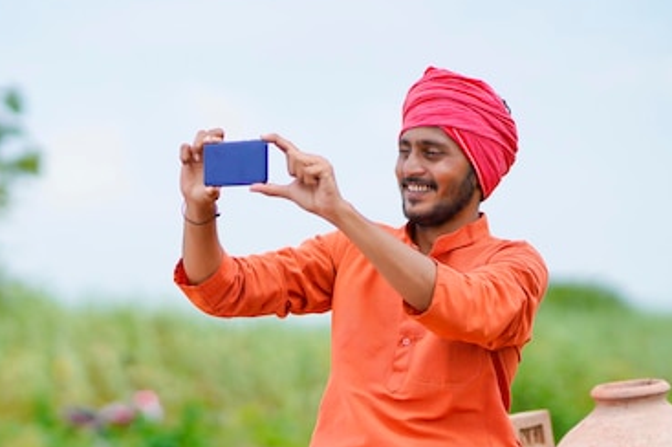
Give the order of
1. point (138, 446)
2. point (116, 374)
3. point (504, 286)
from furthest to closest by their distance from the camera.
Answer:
point (116, 374), point (138, 446), point (504, 286)

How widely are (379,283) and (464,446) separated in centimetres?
49

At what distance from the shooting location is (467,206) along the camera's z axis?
4.04 m

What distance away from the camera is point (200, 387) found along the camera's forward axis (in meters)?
14.4

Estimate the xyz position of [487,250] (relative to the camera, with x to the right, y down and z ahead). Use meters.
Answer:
(0.40, 0.07, 4.01)

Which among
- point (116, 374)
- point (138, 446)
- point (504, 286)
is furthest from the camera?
point (116, 374)

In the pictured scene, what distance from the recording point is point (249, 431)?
12625mm

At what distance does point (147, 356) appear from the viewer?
1466cm

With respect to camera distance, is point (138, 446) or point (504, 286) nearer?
point (504, 286)

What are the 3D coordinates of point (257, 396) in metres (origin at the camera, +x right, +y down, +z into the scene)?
(-0.75, 1.65, 14.30)

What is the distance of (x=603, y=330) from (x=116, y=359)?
5.28 m

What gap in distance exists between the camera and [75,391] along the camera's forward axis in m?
13.9

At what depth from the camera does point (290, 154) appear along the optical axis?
12.0ft

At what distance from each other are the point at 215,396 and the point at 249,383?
35cm

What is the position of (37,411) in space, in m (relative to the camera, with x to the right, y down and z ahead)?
(-2.64, 1.66, 13.21)

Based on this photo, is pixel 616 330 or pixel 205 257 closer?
pixel 205 257

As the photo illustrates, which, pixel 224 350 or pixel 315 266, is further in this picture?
pixel 224 350

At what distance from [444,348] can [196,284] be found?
0.68m

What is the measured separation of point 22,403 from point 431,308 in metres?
10.6

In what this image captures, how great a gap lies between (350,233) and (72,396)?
10704mm

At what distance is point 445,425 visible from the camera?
3.91 meters

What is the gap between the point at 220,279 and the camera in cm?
401

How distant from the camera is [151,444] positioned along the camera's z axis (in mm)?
11916
